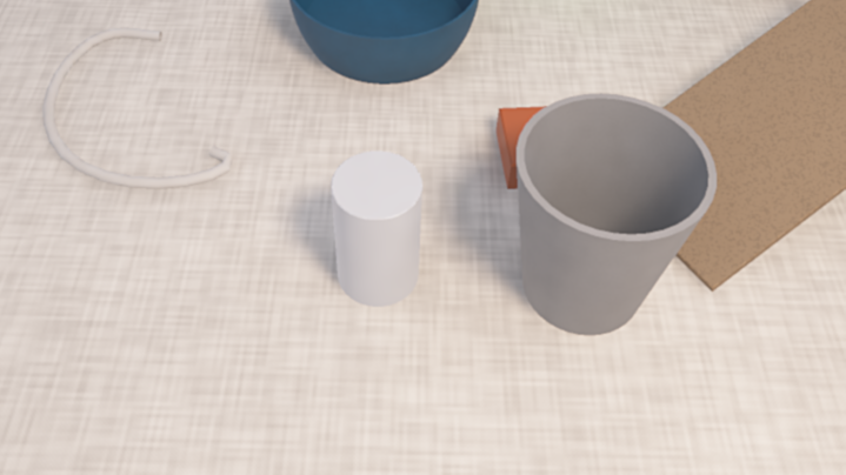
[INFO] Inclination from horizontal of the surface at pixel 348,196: 0°
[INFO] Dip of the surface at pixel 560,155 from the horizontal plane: 82°
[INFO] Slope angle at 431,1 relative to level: 0°
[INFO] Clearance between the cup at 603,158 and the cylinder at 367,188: 4 centimetres
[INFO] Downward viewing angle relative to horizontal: 53°
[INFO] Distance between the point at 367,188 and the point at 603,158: 11 centimetres
